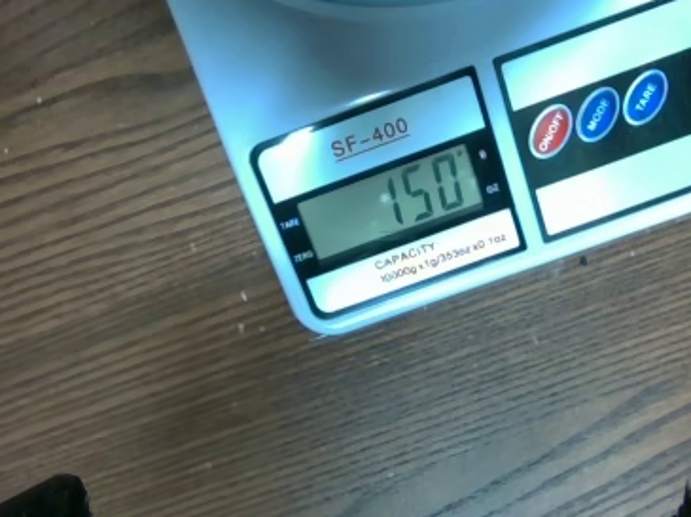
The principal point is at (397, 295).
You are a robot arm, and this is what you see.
Report the vector from the camera to the display as three numbers in inches, with axes x right, y down, z forward.
[0.3, -1.2, 7.1]
